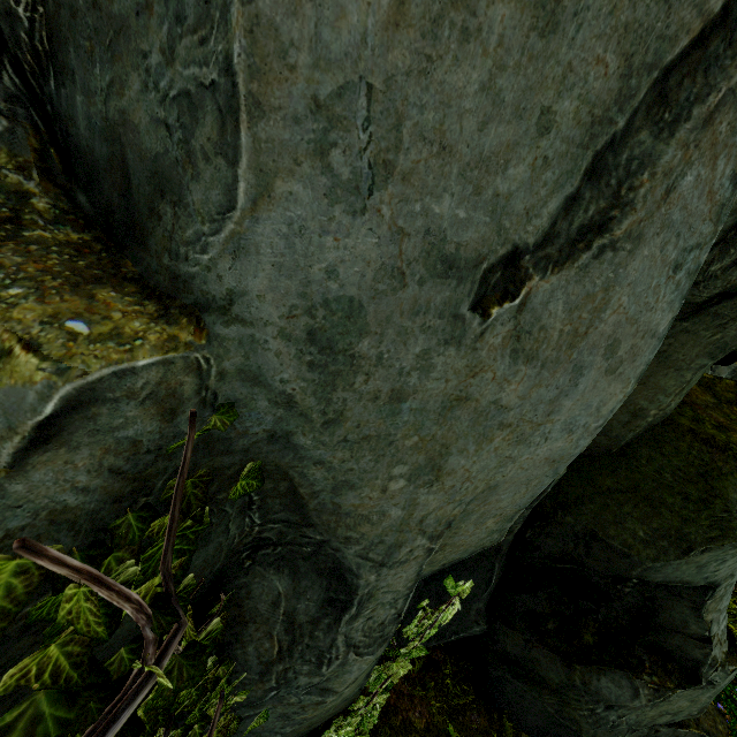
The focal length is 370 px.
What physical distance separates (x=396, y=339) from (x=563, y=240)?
83 centimetres

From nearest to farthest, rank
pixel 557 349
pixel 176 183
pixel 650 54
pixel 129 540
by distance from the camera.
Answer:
pixel 129 540 < pixel 176 183 < pixel 650 54 < pixel 557 349

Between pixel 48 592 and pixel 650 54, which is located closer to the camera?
pixel 48 592

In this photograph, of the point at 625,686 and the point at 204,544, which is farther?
the point at 625,686

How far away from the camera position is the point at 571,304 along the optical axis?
1645mm

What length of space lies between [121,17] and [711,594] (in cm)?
583

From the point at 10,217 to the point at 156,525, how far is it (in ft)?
3.68

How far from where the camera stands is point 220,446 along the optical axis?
4.82 ft

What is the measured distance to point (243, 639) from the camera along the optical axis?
7.91 ft

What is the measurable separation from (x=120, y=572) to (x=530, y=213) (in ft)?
6.01

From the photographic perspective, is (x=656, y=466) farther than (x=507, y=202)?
Yes

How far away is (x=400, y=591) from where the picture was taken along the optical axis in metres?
2.48

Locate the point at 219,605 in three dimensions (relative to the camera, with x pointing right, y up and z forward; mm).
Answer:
(-905, -1436, 2236)

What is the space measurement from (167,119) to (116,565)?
1.32 m

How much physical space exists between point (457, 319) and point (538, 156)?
0.64 metres

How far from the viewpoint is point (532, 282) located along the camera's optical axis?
157cm

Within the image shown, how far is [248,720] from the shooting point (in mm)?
2750

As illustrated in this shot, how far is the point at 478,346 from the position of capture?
1606 millimetres

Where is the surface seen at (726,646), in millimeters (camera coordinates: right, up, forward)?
(3802, -2957, 3918)

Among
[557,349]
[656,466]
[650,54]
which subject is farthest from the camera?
[656,466]

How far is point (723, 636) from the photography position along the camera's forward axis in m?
3.92

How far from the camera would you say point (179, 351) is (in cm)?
117

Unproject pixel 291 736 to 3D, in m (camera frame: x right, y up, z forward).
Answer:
(-0.69, -3.30, 3.30)
